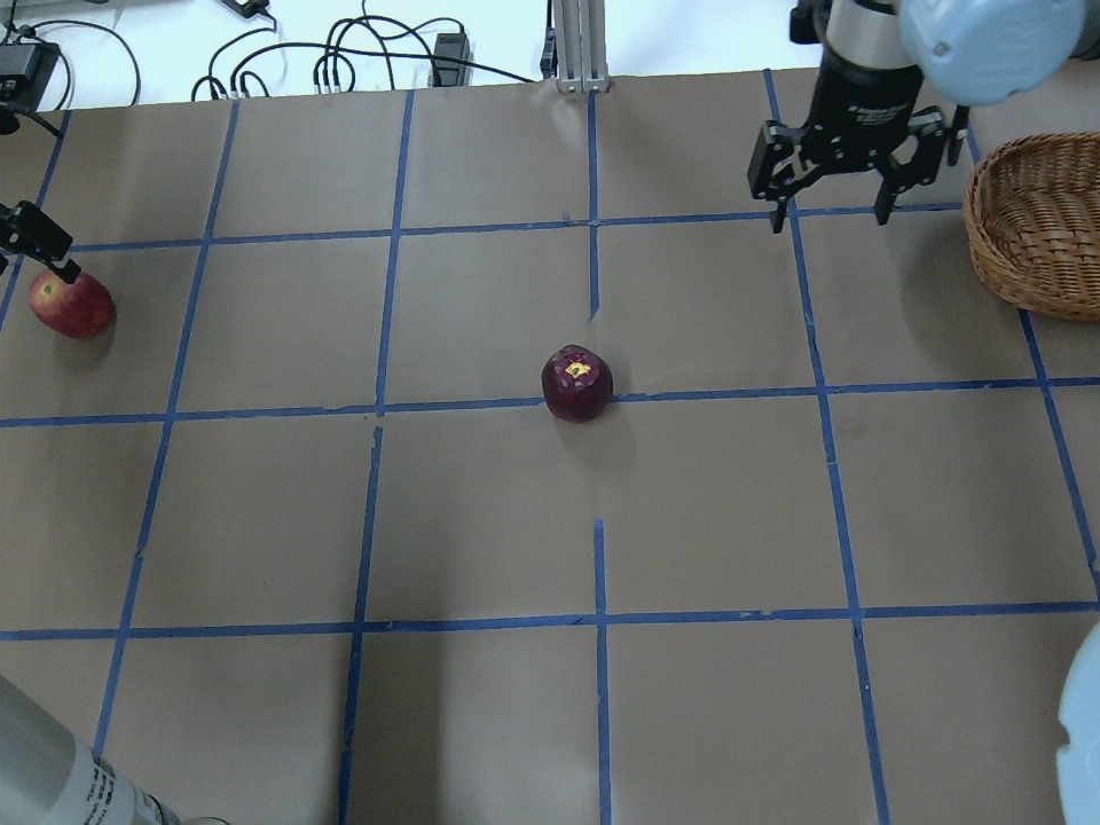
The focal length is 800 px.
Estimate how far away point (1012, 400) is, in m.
0.860
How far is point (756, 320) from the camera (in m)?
0.913
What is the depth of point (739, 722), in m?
0.741
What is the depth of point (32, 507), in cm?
86.8
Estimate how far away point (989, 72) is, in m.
0.403
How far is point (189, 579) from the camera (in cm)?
82.8
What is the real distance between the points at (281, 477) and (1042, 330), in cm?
85.5
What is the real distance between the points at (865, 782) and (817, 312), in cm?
48.6
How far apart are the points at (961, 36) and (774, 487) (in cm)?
51.6
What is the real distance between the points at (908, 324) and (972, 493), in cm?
20.2
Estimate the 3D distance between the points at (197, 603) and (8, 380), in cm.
38.8
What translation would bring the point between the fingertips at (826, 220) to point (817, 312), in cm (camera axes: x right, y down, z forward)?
5.4, 5.5, 20.8
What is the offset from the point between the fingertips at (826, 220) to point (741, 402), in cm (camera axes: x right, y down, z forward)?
-4.0, 15.8, 16.9
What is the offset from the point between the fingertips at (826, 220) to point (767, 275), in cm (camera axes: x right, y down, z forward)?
0.3, 0.8, 23.7
